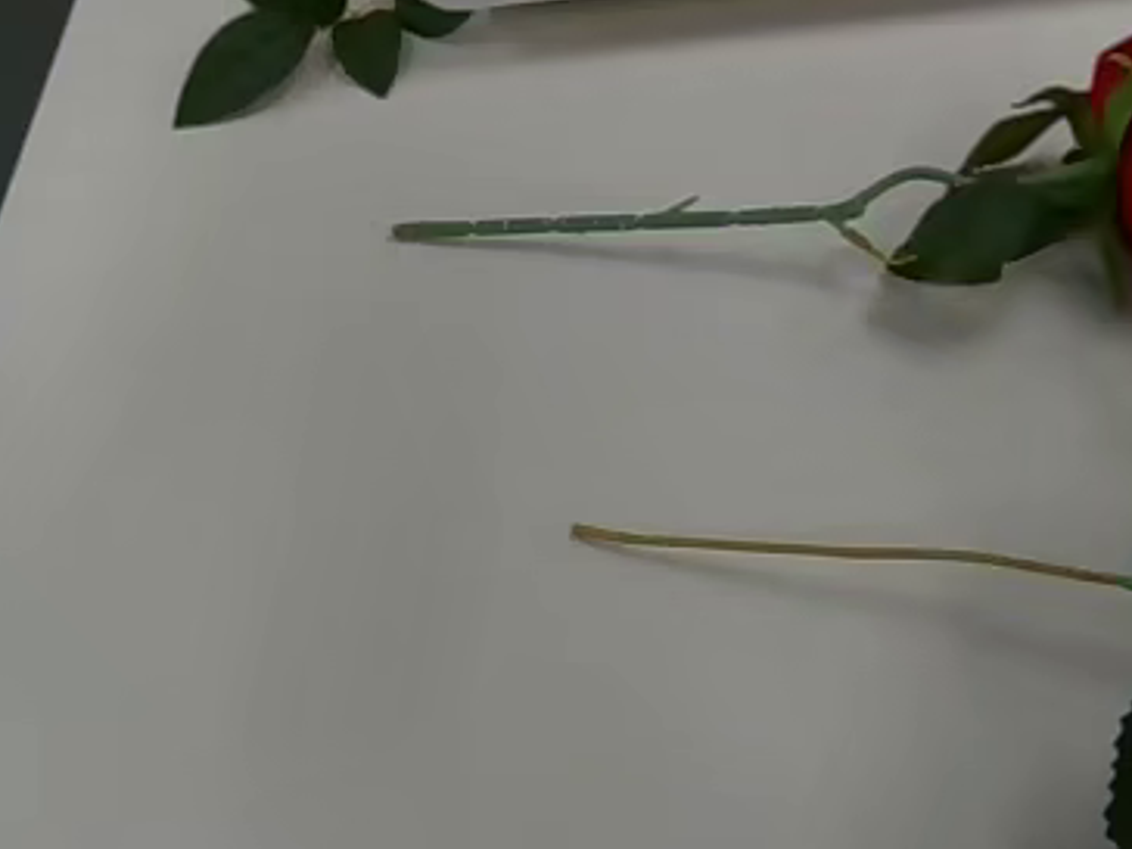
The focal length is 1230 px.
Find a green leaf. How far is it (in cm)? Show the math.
Position in the image: (241, 63)
Edges: (179, 126), (287, 18)
Apparent size = √((287 - 179)² + (126 - 18)²) = 153 px
Actual size ≈ 6.9 cm
Depth = focal length · actual size / apparent size = 1230 · 6.9 / 153 = 55.5 cm
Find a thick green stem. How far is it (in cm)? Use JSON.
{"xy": [688, 216], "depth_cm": 45.4}
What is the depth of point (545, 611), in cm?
36.0
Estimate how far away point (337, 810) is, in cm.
33.0
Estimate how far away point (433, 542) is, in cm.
38.1
